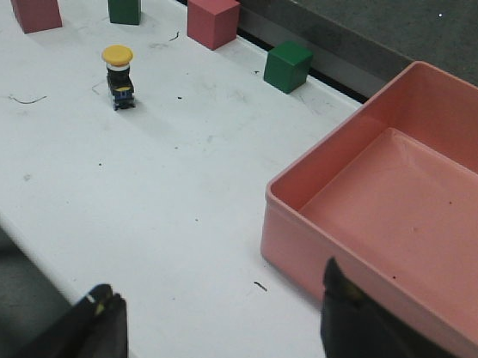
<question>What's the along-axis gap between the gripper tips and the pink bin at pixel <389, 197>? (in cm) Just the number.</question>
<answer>37.8</answer>
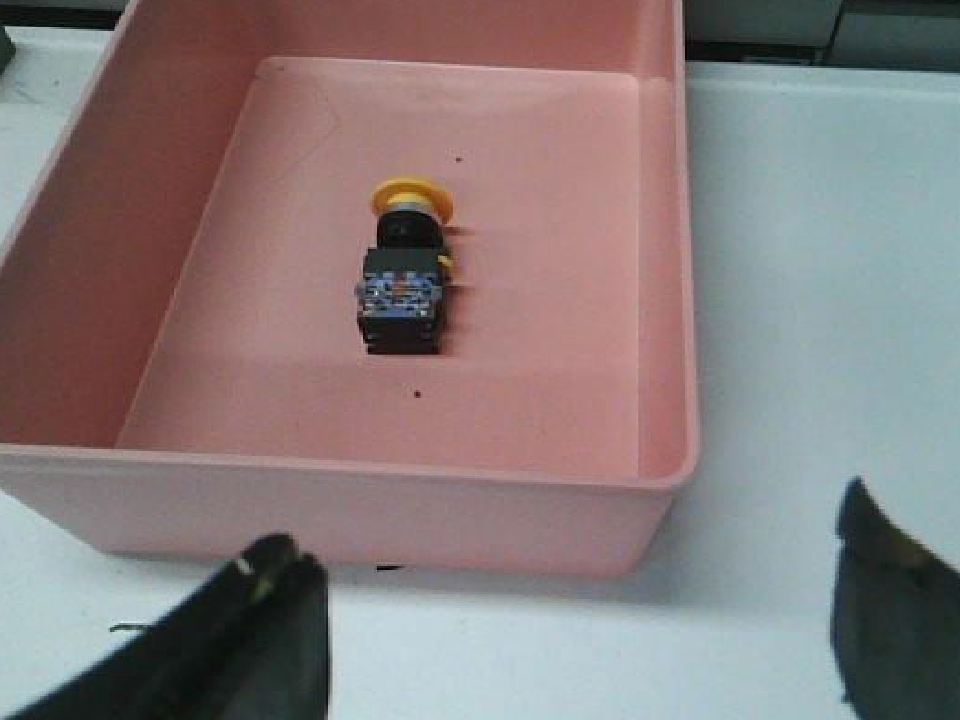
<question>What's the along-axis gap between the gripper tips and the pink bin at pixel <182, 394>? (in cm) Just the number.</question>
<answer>26.3</answer>
